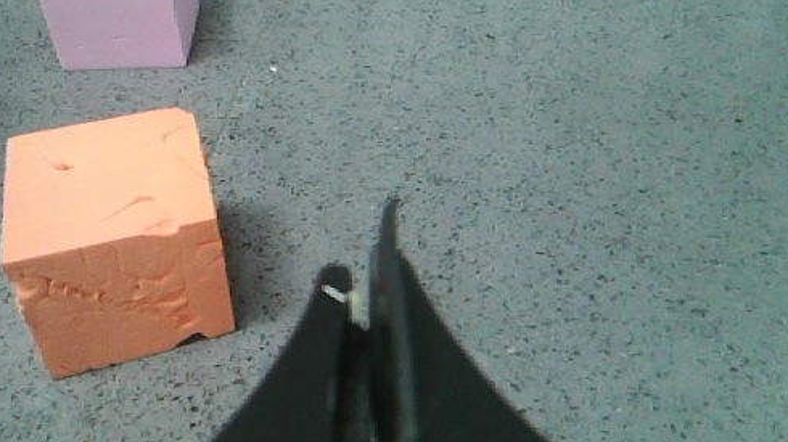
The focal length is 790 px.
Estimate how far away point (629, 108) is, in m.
0.38
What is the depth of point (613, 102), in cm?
38.2
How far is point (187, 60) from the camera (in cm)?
41.1
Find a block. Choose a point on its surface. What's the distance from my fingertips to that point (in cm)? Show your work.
Where the fingertips would meet: pixel (372, 323), depth: about 11.7 cm
Block: pixel (111, 254), depth: about 24.1 cm
Forward = object depth - fingertip depth = 24.1 - 11.7 = 12.4 cm
Right of the fingertips: about -7.6 cm
Down from the fingertips: about 1.3 cm
Straight-line distance = sqrt(forward^2 + right^2 + down^2) = sqrt(12.4^2 + (-7.6)^2 + 1.3^2) = 14.6 cm
